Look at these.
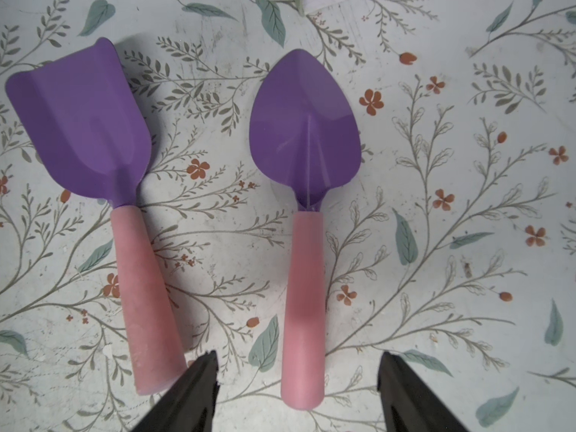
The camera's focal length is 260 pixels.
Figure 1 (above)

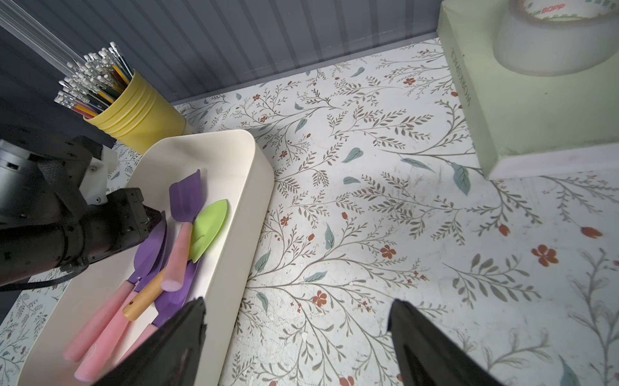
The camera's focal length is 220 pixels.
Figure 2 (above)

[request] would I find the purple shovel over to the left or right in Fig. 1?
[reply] left
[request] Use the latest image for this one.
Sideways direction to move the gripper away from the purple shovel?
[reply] right
